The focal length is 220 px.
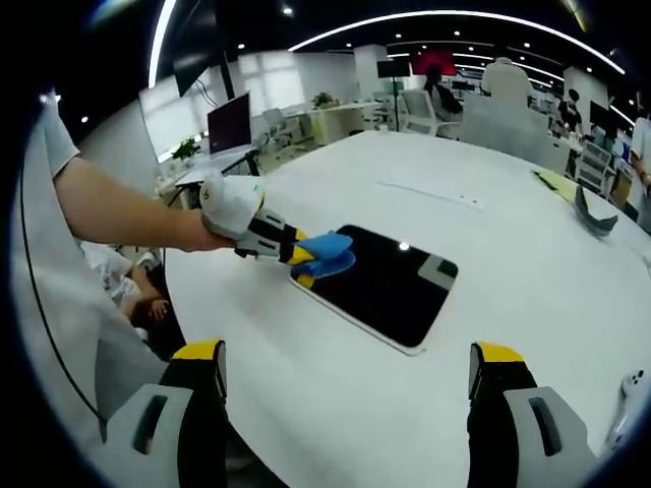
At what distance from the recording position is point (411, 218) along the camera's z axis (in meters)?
0.411

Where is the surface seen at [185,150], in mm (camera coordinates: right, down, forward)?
(-1990, -1273, 2058)

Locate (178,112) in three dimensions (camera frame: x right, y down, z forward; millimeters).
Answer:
(-3210, -2739, 2731)

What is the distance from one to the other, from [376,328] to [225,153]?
3.139ft

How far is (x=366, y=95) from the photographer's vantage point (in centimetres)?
479.0

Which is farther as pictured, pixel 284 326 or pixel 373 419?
pixel 284 326

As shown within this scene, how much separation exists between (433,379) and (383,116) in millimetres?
5487

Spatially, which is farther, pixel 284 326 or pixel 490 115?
pixel 490 115

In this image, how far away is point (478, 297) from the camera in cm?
25.0

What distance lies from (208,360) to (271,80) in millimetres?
5508

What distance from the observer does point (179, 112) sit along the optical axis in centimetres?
274.5

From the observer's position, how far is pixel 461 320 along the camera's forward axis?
9.13 inches

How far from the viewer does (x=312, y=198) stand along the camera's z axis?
1.773ft

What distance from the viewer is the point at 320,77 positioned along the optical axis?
169.23 inches

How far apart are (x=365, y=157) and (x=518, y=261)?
2.064 ft

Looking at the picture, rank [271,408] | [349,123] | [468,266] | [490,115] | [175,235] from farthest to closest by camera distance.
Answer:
[349,123] → [490,115] → [468,266] → [175,235] → [271,408]

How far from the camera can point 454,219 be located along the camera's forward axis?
1.275 feet

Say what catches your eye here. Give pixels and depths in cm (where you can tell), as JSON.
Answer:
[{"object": "blue cloth", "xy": [328, 251], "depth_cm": 32.9}, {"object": "dark rectangular mirror", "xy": [392, 286]}]
